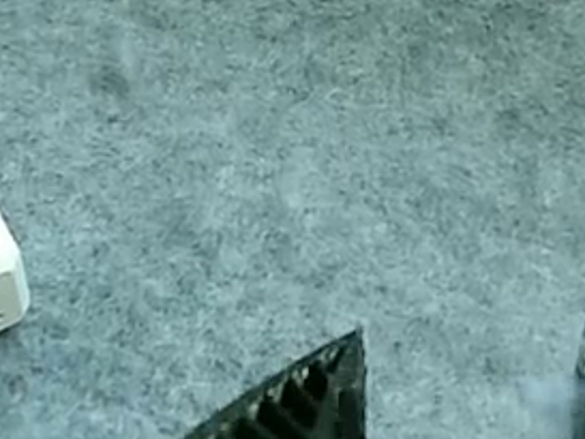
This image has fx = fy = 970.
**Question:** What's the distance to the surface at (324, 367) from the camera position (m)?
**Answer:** The surface at (324, 367) sits about 0.126 metres away.

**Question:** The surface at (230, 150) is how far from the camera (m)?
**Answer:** 0.198 metres from the camera.

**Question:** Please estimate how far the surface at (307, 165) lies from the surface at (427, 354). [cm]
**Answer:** Roughly 4.6 centimetres in a straight line.

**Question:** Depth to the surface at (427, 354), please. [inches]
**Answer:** About 7.3 inches.

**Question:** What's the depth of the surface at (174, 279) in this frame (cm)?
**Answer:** 18.5 centimetres or so.

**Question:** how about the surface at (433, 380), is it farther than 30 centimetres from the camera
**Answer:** nope

